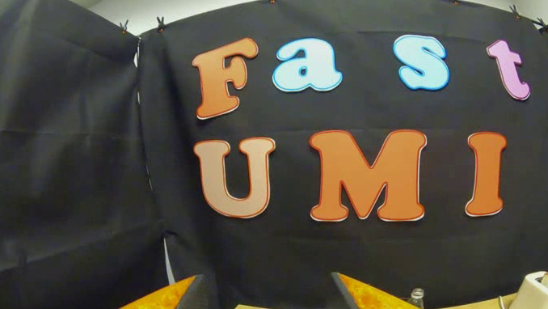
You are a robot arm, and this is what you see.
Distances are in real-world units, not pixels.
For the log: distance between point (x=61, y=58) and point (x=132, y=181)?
about 24.4 inches
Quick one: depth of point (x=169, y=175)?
about 39.6 inches
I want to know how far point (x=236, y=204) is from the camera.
about 35.6 inches
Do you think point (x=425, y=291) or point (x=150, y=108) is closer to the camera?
point (x=425, y=291)
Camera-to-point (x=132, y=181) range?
about 35.7 inches
